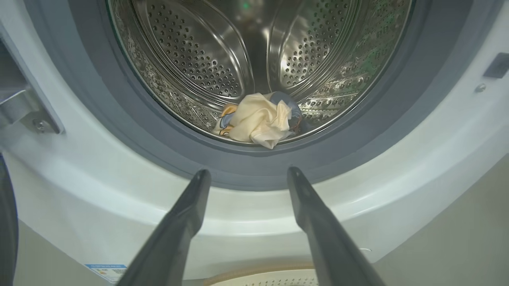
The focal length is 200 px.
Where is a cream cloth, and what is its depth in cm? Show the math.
Position in the image: (260, 117)
Opposite edges: (249, 141), (264, 96)
Span in the image = sqrt((264 - 249)**2 + (141 - 96)**2) = 47 px
Actual span ~ 6.6 cm
Depth = focal length * actual span / span in the image = 200 * 6.6 / 47 = 28.1 cm
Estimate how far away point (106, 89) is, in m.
0.15
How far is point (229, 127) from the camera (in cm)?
29.7
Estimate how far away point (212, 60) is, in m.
0.50
